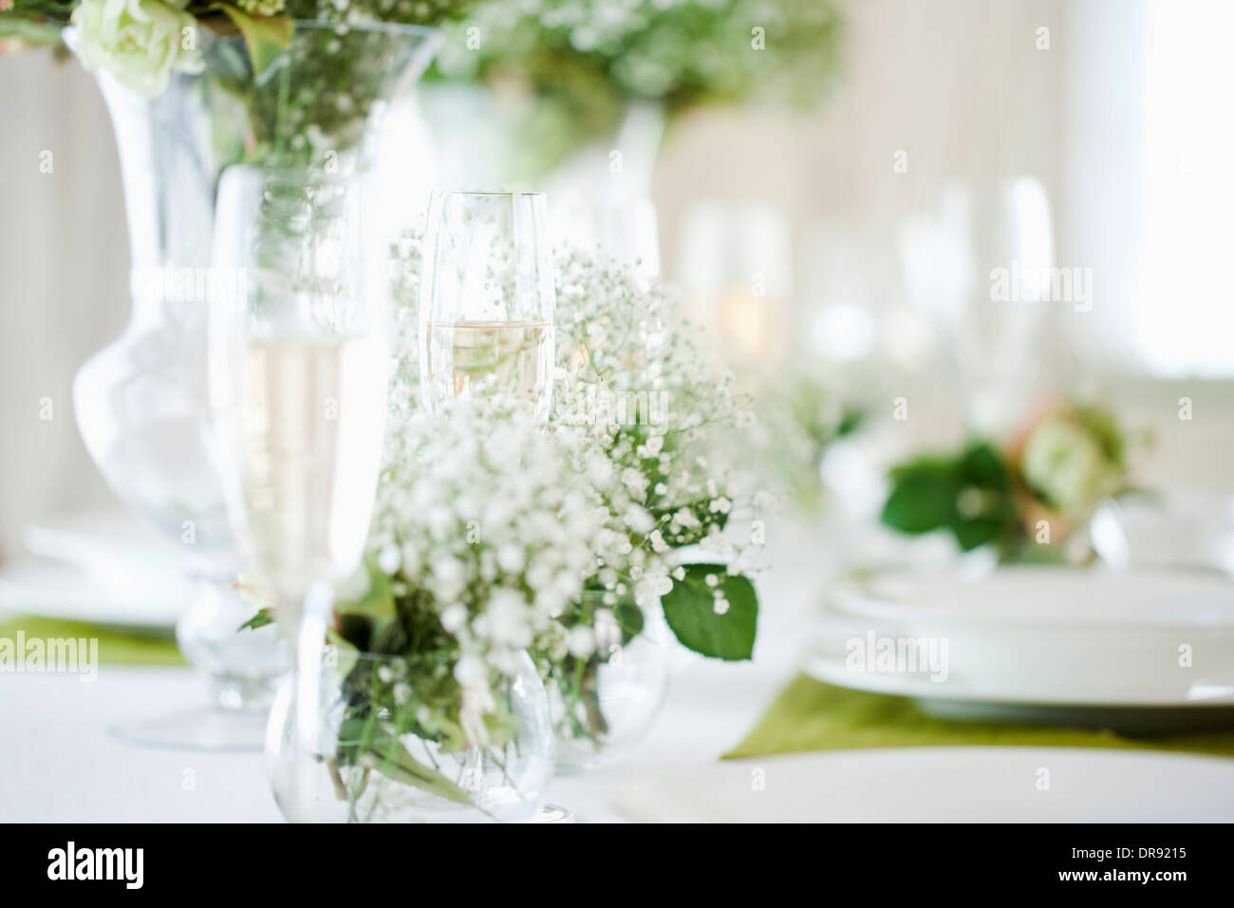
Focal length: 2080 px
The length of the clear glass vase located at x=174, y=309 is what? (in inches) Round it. I'd say 14 in.
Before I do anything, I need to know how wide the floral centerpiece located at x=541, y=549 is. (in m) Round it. It's about 0.16 m across.
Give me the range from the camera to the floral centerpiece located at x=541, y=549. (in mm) 773 mm from the camera.
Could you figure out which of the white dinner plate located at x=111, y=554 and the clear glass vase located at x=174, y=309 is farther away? the white dinner plate
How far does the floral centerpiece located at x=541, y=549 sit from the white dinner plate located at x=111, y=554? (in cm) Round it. The distance is about 50 cm.
